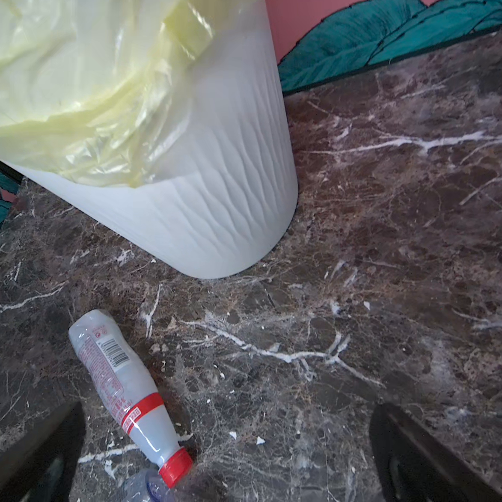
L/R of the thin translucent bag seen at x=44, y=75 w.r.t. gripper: Left.
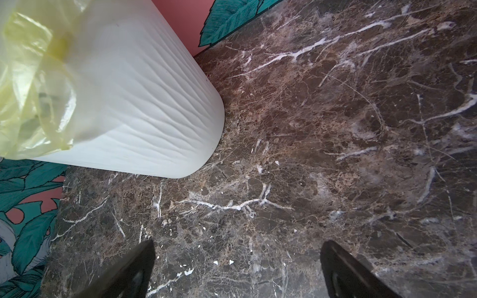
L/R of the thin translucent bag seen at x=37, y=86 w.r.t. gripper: Left.
